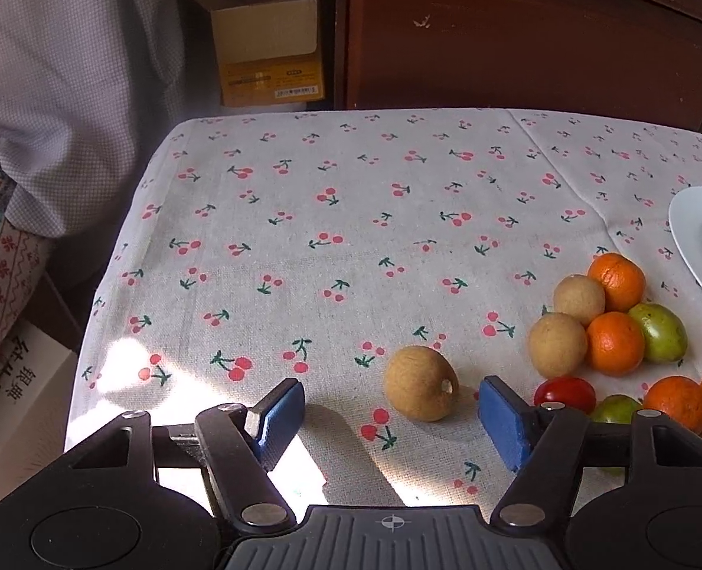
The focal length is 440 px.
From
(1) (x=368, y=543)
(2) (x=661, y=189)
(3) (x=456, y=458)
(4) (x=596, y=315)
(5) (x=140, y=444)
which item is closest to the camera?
(1) (x=368, y=543)

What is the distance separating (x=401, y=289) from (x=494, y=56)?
0.884 ft

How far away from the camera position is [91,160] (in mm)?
370

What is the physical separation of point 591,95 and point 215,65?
43.8cm

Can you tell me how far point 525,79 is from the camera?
0.359m

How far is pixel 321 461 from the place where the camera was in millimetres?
152

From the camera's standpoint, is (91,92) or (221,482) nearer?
(221,482)

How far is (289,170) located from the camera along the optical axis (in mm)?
284

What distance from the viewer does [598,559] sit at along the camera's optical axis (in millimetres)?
45

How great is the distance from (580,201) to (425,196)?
108mm

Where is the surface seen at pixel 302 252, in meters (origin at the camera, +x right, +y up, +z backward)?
(-0.025, 0.017, -0.228)

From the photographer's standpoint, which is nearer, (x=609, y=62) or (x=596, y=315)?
(x=596, y=315)

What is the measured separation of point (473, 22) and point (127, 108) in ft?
1.112

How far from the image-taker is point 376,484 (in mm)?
146

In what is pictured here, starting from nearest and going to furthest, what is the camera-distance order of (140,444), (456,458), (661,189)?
(140,444) → (456,458) → (661,189)

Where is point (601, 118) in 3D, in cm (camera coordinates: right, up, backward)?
(24.6, 16.8, -36.4)

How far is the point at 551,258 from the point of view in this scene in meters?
0.228

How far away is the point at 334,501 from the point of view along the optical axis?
0.142 metres

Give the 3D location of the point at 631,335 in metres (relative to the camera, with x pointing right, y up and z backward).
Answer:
(0.121, -0.023, -0.163)

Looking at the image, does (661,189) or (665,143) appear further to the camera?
(665,143)

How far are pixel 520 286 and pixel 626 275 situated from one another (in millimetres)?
56

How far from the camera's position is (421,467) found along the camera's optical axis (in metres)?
0.151
